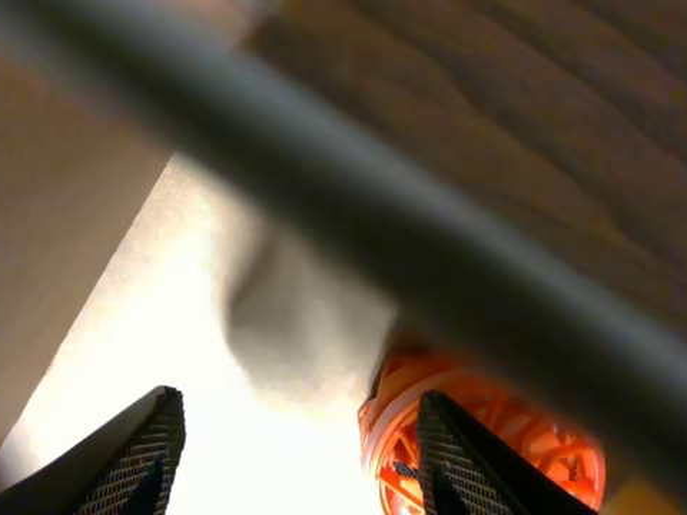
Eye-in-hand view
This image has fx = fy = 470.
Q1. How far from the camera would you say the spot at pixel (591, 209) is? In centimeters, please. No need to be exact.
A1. That's 12cm.

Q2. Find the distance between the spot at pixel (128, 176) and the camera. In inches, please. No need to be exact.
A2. Somewhere near 4in.

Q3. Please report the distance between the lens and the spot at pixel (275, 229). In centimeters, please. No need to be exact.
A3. Roughly 11cm from the viewpoint.

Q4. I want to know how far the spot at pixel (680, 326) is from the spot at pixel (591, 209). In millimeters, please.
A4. Around 39mm, point to point.

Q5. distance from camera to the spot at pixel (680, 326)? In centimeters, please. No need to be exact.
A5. Close to 13cm.

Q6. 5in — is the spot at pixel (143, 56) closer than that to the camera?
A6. Yep

